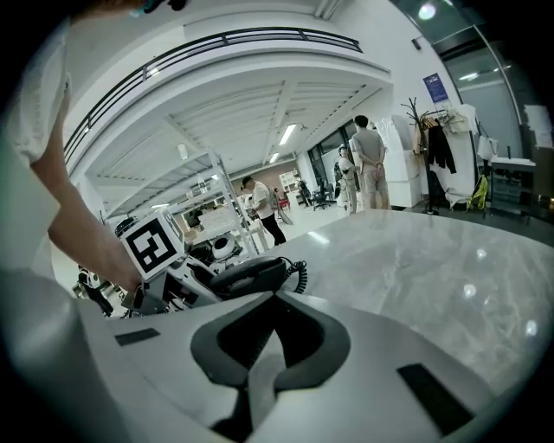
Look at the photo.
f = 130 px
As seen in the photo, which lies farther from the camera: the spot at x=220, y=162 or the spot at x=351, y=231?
the spot at x=220, y=162
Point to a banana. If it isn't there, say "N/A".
N/A
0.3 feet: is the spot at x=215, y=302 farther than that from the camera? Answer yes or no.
yes
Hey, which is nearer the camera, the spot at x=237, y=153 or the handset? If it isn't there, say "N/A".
the handset
